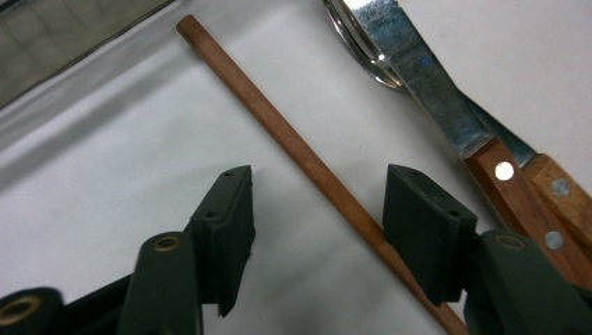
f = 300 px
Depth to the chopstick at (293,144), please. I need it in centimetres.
I'd estimate 11.1 cm.

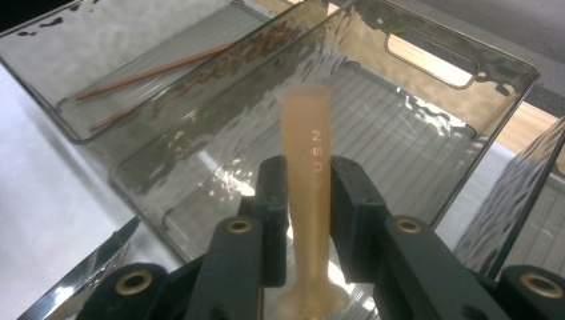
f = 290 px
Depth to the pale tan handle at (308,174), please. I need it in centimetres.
I'd estimate 8.4 cm.

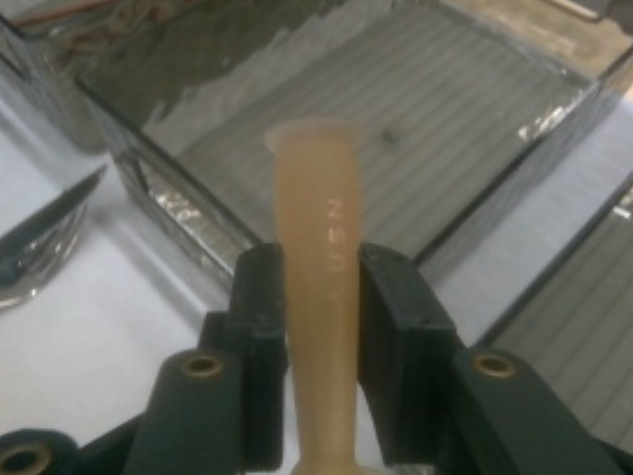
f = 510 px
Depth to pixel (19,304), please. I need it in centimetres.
I'd estimate 22.4 cm.

